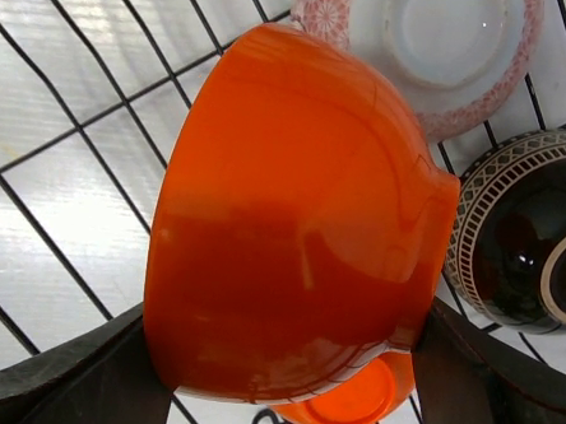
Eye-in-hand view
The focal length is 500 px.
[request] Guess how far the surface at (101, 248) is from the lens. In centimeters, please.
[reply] ~30.0cm
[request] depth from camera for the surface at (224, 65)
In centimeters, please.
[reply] ~11.1cm
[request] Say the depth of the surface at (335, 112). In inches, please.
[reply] ~4.4in
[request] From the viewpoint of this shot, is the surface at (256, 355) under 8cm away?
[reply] No
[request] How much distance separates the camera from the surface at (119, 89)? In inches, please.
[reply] ~10.6in
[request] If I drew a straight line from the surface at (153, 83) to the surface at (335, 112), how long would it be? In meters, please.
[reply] ~0.183m
